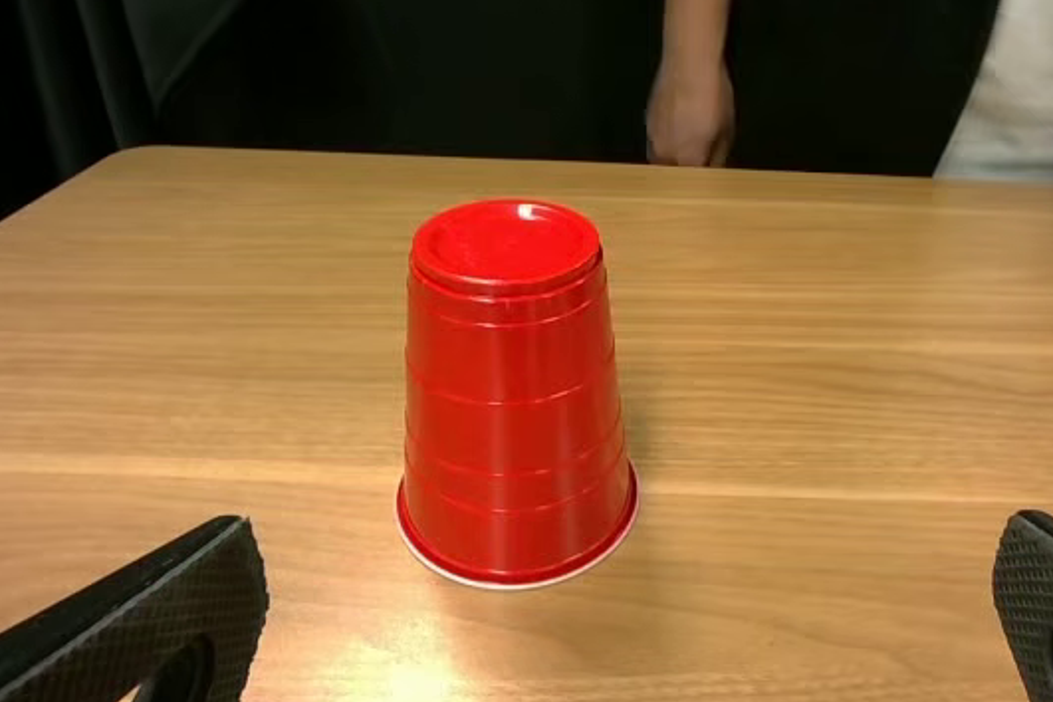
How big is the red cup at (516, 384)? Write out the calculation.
Physical size ~ 13.4 cm
Edges: (516, 201), (516, 587)
Size in pixels = 587 - 201 = 386 px
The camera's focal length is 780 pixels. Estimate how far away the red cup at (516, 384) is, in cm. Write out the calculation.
Depth = focal length * physical size / size in pixels = 780 * 13.4 / 386 = 27.1 cm
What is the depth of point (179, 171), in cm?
56.8
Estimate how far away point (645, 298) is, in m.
0.44
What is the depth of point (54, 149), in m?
0.71
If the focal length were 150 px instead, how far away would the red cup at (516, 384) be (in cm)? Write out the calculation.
Depth = focal length * physical size / size in pixels = 150 * 13.4 / 386 = 5.2 cm
